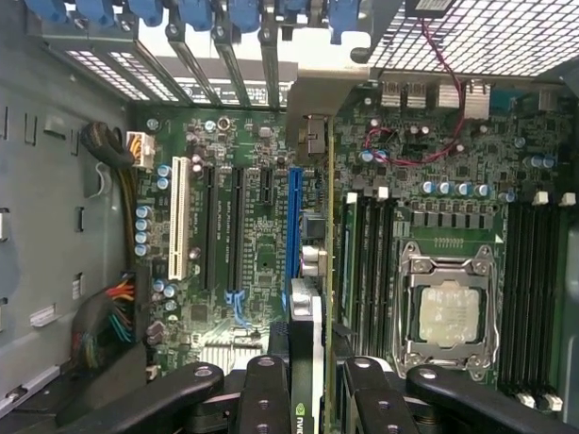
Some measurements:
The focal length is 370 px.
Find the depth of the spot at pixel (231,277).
27.0 cm.

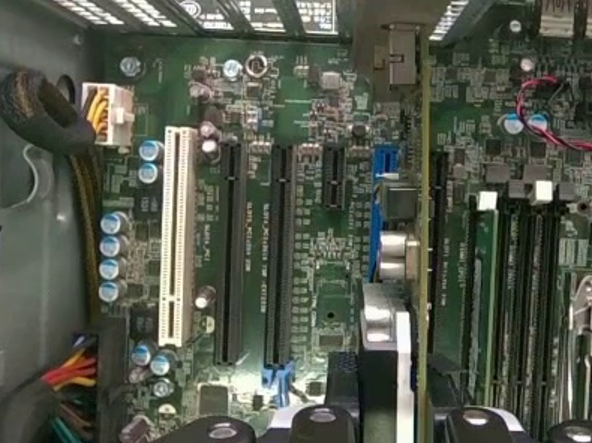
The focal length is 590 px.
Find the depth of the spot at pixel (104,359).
23.4 cm.

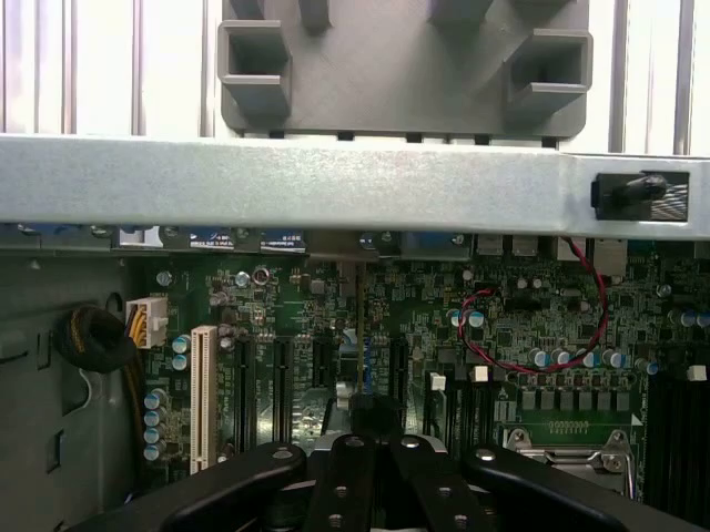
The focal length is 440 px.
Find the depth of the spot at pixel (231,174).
8.2 cm.

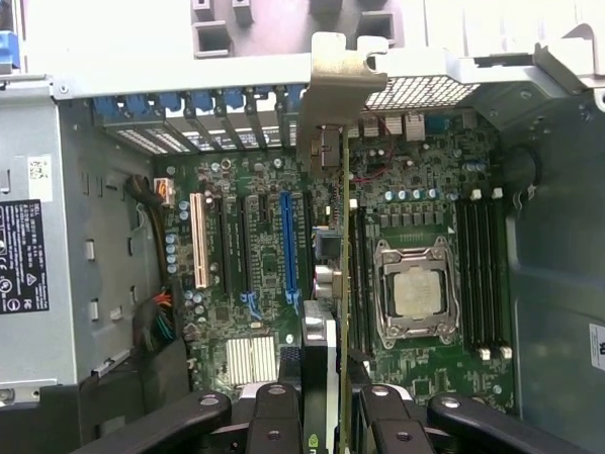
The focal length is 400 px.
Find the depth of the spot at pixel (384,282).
37.1 cm.

